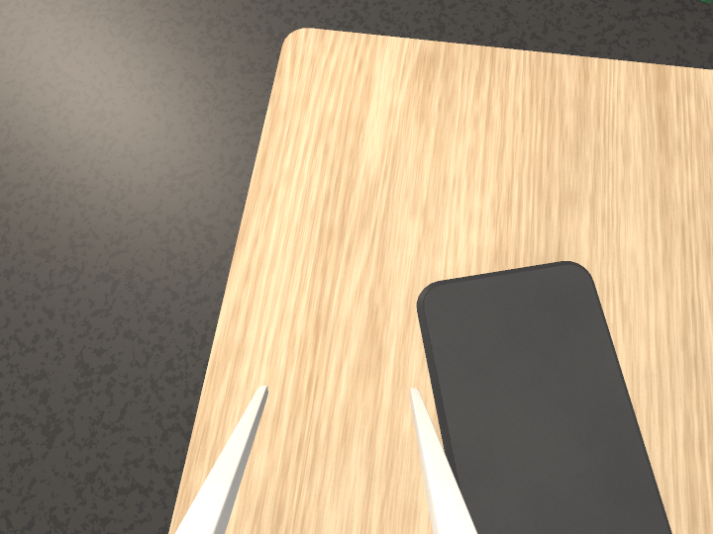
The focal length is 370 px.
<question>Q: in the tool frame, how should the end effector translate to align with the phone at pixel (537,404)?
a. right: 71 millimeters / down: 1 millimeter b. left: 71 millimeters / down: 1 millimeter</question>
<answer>a</answer>
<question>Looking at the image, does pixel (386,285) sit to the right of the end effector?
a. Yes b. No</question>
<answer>a</answer>
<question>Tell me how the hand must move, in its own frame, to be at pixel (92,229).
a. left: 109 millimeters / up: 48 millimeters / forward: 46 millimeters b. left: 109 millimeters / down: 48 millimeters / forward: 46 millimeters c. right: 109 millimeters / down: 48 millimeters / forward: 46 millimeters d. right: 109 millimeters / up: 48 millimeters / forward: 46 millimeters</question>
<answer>a</answer>
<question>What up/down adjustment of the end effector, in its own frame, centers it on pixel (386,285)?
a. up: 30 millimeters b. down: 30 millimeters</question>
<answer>a</answer>
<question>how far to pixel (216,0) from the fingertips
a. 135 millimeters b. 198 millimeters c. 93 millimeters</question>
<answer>b</answer>
